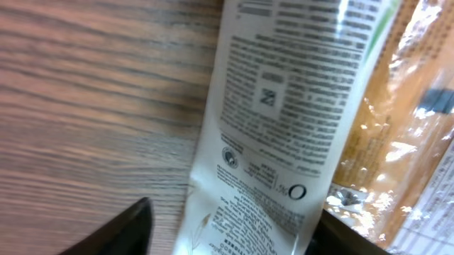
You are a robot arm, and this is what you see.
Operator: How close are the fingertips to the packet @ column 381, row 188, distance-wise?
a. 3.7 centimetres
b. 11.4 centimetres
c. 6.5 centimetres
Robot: c. 6.5 centimetres
